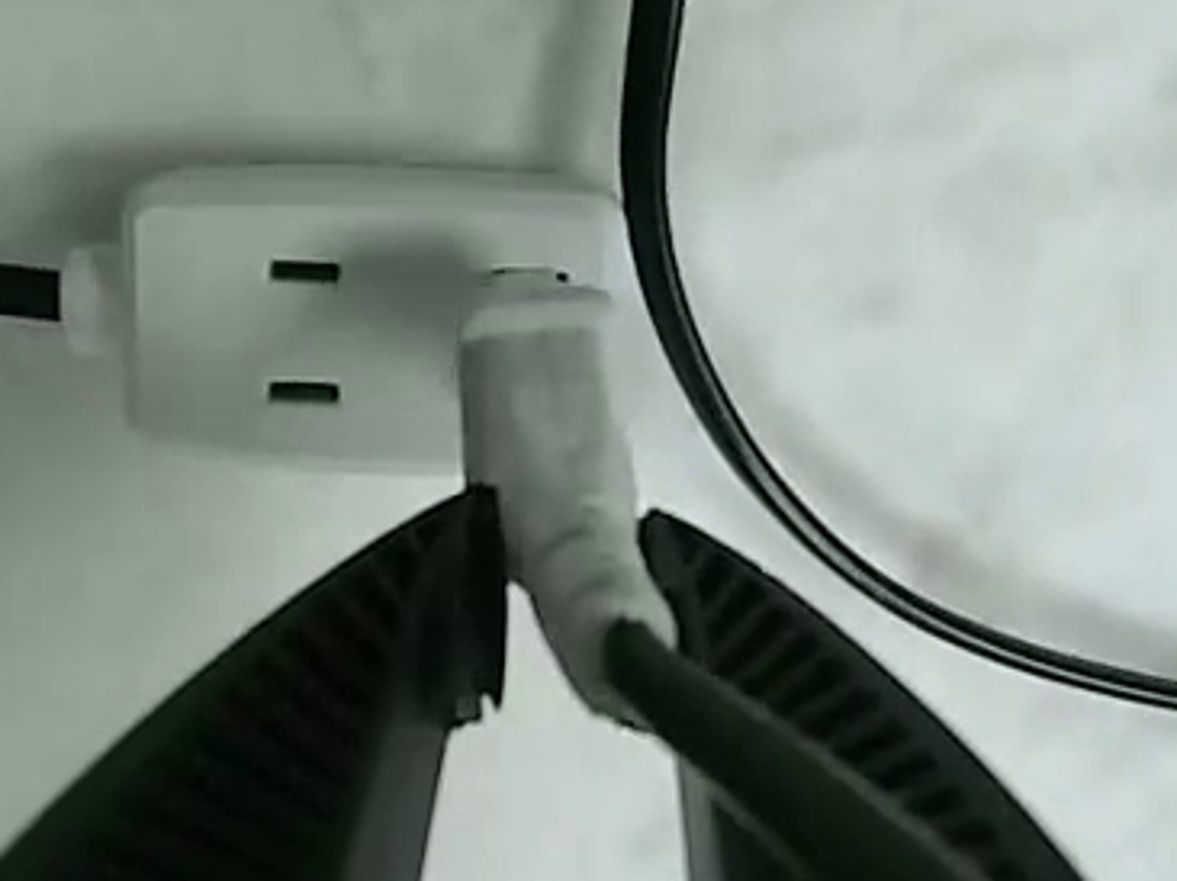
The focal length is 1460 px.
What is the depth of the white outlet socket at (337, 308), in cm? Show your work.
Physical size ≈ 3.1 cm
Opposite edges: (330, 465), (345, 170)
Size in pixels = sqrt((345 - 330)^2 + (465 - 170)^2) = 295 px
Depth = focal length * physical size / size in pixels = 1460 * 3.1 / 295 = 15.3 cm
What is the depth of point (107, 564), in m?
0.163
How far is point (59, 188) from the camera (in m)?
0.152
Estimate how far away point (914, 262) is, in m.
0.157
